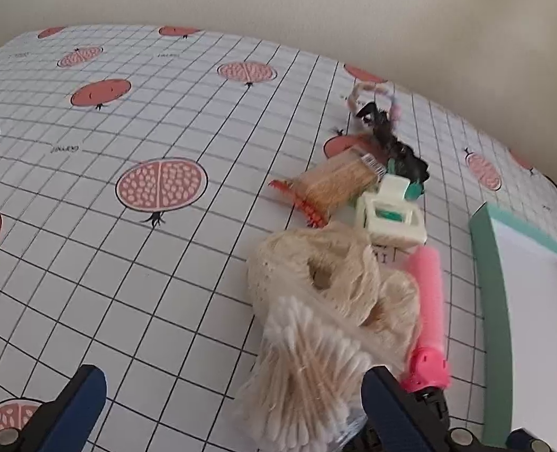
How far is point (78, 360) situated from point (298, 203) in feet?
0.593

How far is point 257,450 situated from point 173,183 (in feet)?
0.647

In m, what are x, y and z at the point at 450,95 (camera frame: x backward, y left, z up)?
(-0.451, -0.286, 0.222)

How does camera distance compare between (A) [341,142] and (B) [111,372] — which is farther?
(A) [341,142]

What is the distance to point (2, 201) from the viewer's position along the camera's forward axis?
0.204 meters

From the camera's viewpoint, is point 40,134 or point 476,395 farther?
point 40,134

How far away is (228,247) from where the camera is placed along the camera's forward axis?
8.55 inches

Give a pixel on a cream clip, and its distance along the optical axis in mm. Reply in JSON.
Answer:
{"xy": [392, 219], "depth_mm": 227}

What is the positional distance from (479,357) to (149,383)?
0.784 feet

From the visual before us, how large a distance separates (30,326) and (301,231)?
19.2 centimetres

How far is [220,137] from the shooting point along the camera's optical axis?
11.18 inches

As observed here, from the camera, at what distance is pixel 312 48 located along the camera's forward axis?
0.468 metres

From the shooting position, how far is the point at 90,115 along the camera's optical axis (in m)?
0.281

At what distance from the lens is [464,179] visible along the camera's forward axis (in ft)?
1.088

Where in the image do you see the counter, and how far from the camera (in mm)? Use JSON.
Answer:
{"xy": [138, 296], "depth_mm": 184}

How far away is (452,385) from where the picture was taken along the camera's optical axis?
18.8 centimetres

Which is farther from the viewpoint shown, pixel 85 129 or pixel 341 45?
pixel 341 45

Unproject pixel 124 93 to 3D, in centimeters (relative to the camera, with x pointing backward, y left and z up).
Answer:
(-31.1, 16.3, 15.5)

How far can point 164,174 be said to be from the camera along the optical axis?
247mm
